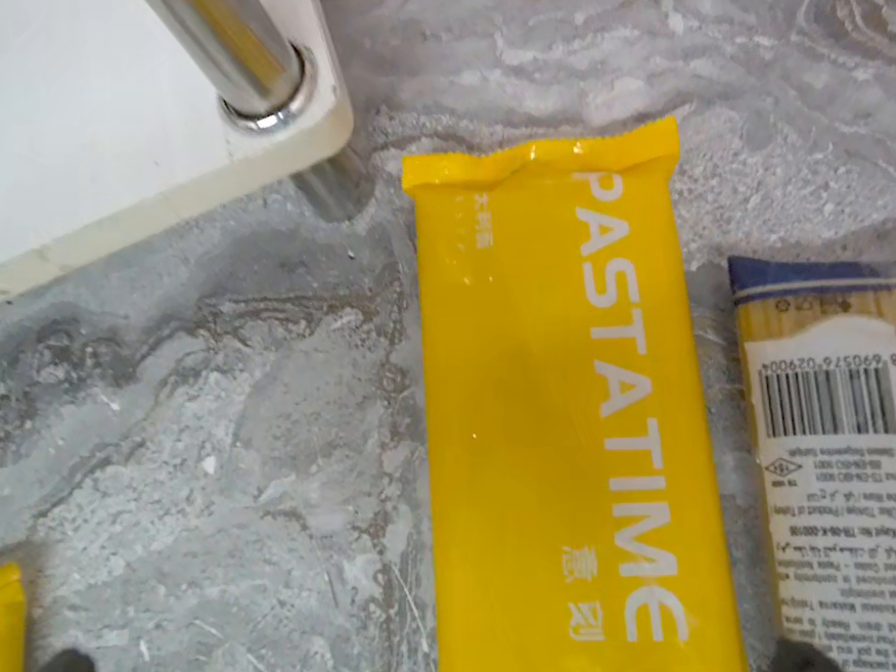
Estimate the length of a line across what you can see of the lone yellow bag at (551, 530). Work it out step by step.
Physical span ≈ 8.0 cm
Endpoints: (432, 538), (722, 519)
Apparent span = √((722 − 432)² + (538 − 519)²) = 291 px
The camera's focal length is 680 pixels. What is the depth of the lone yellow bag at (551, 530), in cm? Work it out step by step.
Depth = focal length × physical span ÷ apparent span = 680 × 8.0 ÷ 291 = 18.7 cm
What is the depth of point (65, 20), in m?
0.231
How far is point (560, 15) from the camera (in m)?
0.268
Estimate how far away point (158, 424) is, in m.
0.251
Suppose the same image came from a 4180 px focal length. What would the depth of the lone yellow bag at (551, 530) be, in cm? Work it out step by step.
Depth = focal length × physical span ÷ apparent span = 4180 × 8.0 ÷ 291 = 114.9 cm
